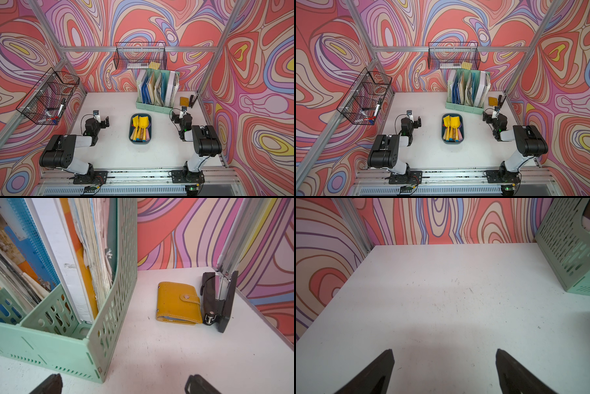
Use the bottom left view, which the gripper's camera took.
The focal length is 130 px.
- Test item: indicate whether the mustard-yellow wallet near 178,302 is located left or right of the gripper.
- Right.
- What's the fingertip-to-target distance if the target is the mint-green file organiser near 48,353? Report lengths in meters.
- ~0.117 m.
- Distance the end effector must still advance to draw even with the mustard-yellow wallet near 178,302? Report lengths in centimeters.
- ~18.1 cm.
